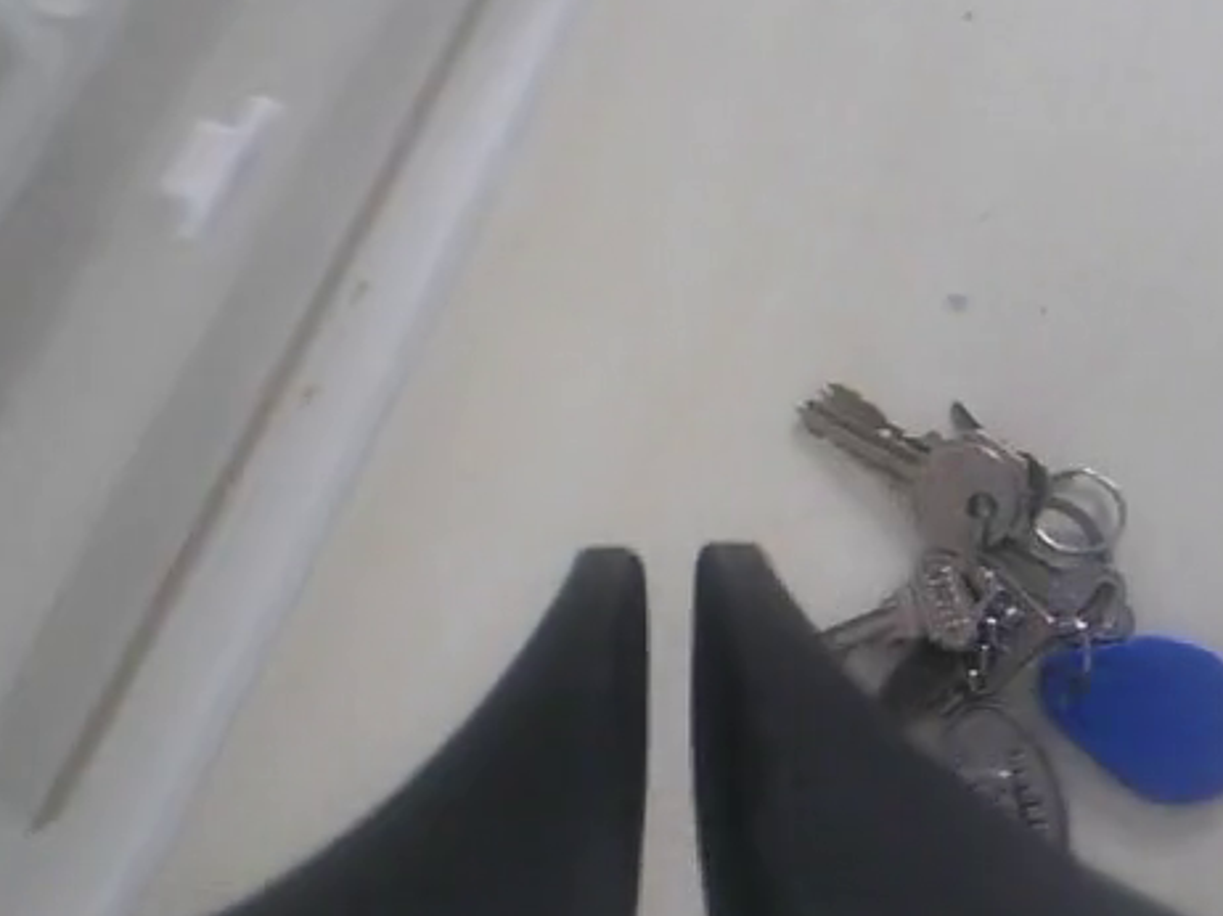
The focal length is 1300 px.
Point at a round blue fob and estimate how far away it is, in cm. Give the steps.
Pixel: (1163, 716)
Edge pixels: (1147, 636), (1147, 798)
Span in pixels = 798 - 636 = 162 px
Actual span ≈ 3.0 cm
Depth = focal length * actual span / span in pixels = 1300 * 3.0 / 162 = 24.1 cm
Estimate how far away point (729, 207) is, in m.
0.324
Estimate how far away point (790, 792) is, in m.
0.077
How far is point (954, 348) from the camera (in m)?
0.294
